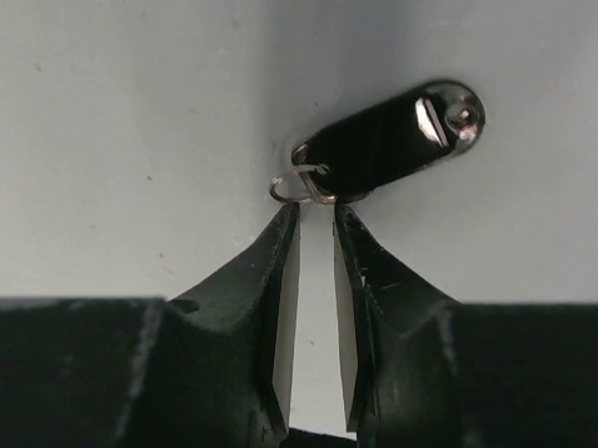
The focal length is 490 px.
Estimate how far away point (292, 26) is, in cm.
12.0
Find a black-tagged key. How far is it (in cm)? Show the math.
Pixel: (429, 124)
Edge pixels: (304, 179), (479, 101)
Size in the image = sqrt((479 - 304)^2 + (179 - 101)^2) = 192 px
Actual size ≈ 5.2 cm
Distance from the camera = focal length * actual size / size in the image = 490 * 5.2 / 192 = 13.3 cm
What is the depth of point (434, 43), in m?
0.12
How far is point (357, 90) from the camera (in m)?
0.13
